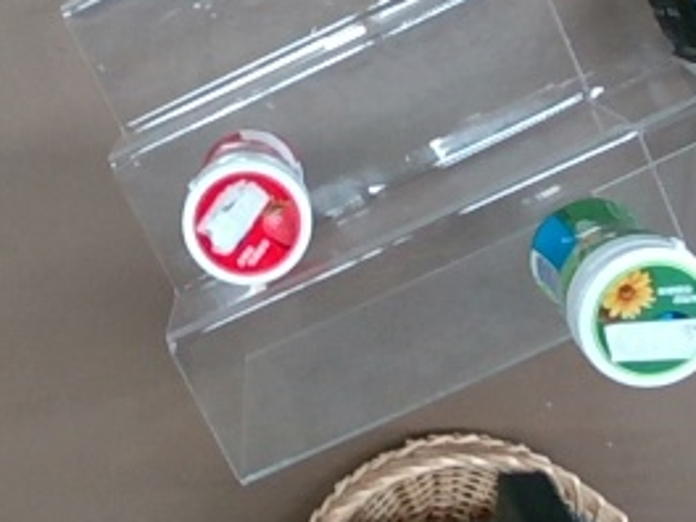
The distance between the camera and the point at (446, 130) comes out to 23 inches.
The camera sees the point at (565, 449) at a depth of 25 inches.
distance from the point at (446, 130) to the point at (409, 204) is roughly 2 inches
